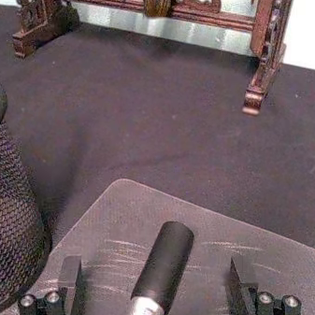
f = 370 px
The marker at x=155, y=286 is how far from the camera in inches? Return JSON.
Answer: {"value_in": 6.9}
Relative to the camera, is the surface at x=17, y=165 farther off than the surface at x=227, y=85? Return JSON.
Answer: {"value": false}
How far is the surface at x=157, y=193 from me, looking through this camera in inches? Return JSON.
Answer: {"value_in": 9.6}
Which one is deeper in the image, the surface at x=242, y=242 or the surface at x=14, y=85? Return JSON.
Answer: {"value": "surface at x=14, y=85"}
